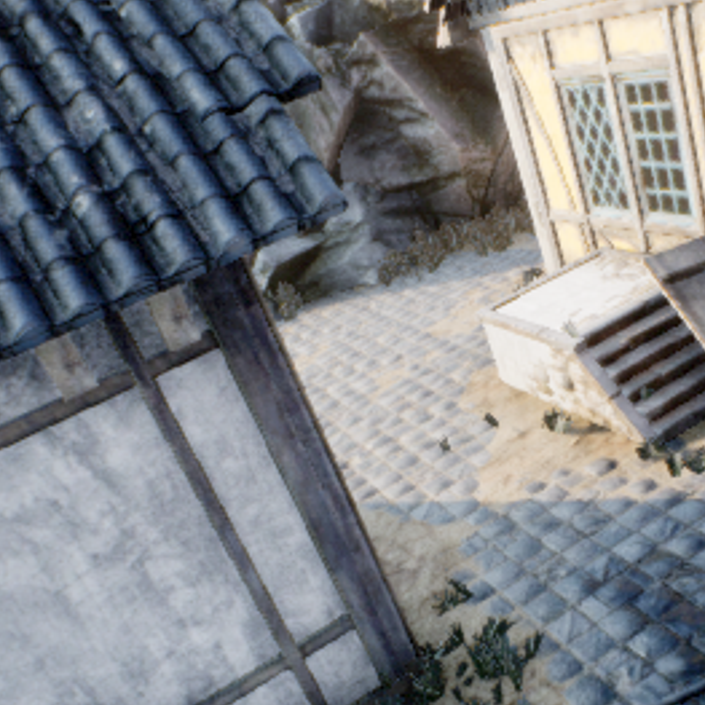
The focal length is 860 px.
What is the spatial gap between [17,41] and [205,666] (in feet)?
9.88

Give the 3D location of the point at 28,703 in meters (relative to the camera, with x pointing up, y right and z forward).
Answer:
(-1.71, -1.53, 4.25)

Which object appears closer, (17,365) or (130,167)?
(130,167)

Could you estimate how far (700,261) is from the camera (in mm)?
7027

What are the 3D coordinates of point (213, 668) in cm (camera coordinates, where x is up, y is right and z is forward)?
(-170, -71, 456)

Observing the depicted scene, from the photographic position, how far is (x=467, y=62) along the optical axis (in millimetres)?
13284

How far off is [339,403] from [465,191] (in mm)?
5384

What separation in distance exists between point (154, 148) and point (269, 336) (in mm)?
1190

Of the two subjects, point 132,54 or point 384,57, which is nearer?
point 132,54

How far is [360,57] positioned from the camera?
1341cm

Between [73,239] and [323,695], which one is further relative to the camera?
[323,695]

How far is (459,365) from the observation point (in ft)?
30.2

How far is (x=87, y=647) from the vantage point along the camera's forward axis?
4298 millimetres

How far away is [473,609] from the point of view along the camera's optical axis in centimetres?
547

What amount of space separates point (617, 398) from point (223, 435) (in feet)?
11.5

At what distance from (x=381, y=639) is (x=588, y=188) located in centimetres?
544

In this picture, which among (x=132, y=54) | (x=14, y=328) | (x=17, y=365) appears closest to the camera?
(x=14, y=328)

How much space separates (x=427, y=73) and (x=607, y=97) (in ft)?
20.0

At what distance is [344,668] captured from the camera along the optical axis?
487 centimetres

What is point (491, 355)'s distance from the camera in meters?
9.17

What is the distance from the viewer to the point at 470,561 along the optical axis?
235 inches

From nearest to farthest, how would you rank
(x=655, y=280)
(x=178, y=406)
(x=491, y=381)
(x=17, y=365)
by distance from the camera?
1. (x=17, y=365)
2. (x=178, y=406)
3. (x=655, y=280)
4. (x=491, y=381)

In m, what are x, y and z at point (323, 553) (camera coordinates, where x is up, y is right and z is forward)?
(-1.10, -0.13, 4.62)
